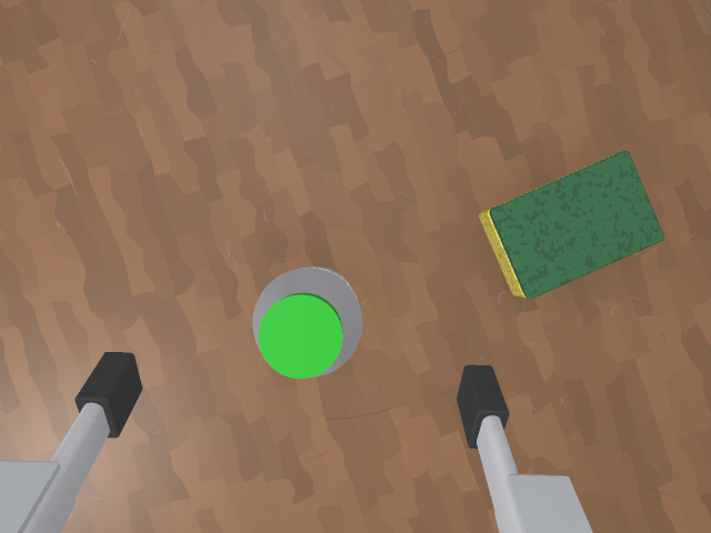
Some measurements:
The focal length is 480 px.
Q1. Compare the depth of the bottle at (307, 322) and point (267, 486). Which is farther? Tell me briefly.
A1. point (267, 486)

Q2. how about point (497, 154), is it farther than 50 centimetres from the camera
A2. no

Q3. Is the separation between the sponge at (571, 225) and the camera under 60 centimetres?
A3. yes

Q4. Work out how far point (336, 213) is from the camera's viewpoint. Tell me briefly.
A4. Close to 29.8 centimetres.

